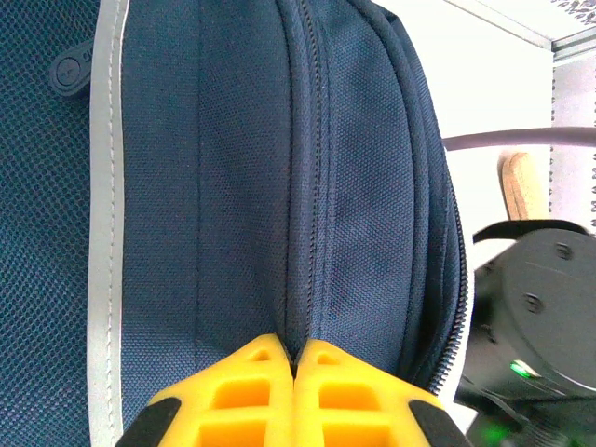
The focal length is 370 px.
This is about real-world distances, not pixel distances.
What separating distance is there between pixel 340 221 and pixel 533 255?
81 millimetres

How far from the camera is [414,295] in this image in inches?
4.55

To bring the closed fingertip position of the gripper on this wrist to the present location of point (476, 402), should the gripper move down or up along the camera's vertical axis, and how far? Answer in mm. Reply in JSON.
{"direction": "down", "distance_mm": 56}

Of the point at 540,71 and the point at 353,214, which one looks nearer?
the point at 353,214

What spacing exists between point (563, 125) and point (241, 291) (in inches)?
33.29

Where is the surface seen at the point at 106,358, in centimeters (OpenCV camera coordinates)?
(-6.0, 4.2, 11.7)

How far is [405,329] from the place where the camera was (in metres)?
0.116

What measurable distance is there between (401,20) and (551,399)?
1.456 ft

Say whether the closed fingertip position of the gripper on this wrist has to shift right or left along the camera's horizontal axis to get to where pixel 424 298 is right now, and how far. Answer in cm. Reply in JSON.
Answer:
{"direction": "right", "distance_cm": 4.2}

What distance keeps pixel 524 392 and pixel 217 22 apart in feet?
0.558

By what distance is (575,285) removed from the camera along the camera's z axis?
13.0cm

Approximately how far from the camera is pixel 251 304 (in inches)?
4.44

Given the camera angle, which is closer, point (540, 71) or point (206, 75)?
point (206, 75)

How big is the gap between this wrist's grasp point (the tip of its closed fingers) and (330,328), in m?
0.015

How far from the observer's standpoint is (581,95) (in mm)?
673

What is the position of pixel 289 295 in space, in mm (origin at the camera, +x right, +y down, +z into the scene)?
(-1, 18, 94)

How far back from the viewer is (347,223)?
0.353 ft

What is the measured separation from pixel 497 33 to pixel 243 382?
2.175ft

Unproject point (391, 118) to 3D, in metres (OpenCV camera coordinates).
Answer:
(0.031, -0.034, 0.115)

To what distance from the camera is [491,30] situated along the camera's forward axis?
54.2 cm

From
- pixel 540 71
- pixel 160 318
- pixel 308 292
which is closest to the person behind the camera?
pixel 308 292

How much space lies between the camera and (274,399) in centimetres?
6.4

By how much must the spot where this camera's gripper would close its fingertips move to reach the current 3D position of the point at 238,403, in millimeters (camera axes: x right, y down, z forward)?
(-11, 1, -20)

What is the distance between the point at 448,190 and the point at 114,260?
0.113 m

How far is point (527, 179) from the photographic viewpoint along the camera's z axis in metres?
0.554

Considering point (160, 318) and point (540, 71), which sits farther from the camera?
point (540, 71)

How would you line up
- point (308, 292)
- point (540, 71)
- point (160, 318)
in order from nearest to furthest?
point (308, 292), point (160, 318), point (540, 71)
